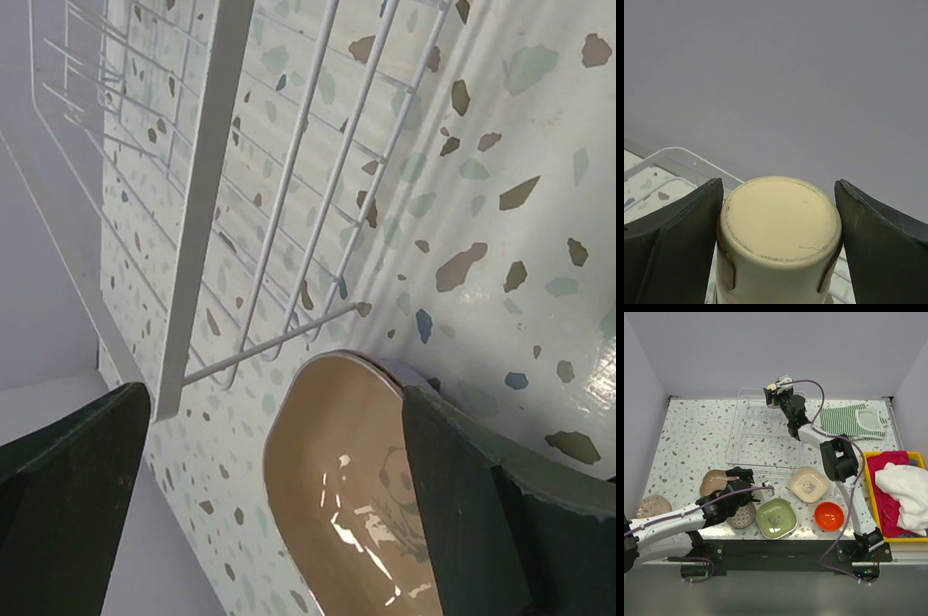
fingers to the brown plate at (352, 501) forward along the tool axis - 2.6 centimetres.
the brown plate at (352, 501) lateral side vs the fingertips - Right.
